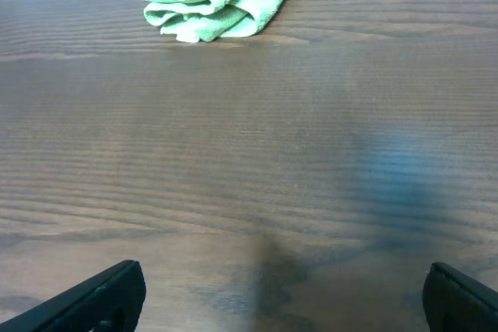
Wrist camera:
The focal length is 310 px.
Question: Could you work out the full three-part move from my fingertips to the green cloth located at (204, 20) in inches? Roughly is fine.
Answer: 3 in left, 3 in up, 10 in forward.

